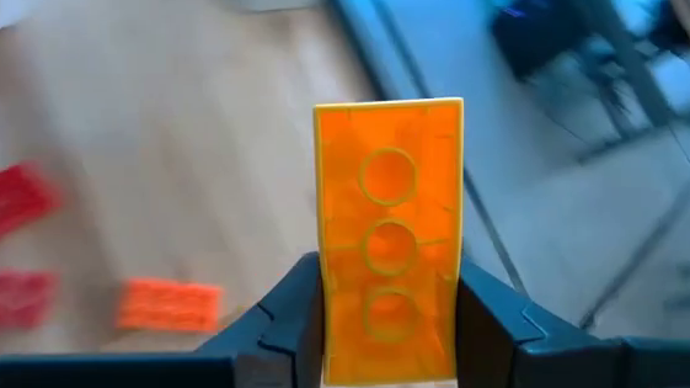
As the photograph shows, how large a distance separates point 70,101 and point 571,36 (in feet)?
8.635

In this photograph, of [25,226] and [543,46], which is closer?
[25,226]

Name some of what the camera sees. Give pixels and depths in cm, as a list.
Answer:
- orange-yellow block [388, 214]: 8.7 cm

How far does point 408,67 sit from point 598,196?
5.420ft

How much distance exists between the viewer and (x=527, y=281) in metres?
1.984

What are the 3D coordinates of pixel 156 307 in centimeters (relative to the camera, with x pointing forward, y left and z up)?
(27.0, 12.9, -7.8)

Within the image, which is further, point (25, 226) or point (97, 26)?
point (97, 26)

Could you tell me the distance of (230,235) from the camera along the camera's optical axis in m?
0.337

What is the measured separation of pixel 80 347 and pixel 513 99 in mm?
2669

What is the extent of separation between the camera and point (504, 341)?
0.065 metres

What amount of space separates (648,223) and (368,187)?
3.491 meters

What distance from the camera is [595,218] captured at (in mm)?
2567

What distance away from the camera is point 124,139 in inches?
12.44

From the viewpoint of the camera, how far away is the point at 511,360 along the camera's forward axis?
0.064 m

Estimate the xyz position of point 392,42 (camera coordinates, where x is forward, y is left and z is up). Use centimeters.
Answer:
(201.8, -24.1, 75.9)

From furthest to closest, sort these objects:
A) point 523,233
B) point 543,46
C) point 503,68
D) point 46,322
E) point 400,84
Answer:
point 503,68
point 543,46
point 523,233
point 400,84
point 46,322

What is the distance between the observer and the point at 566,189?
8.152 ft

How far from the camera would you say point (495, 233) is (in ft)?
6.486
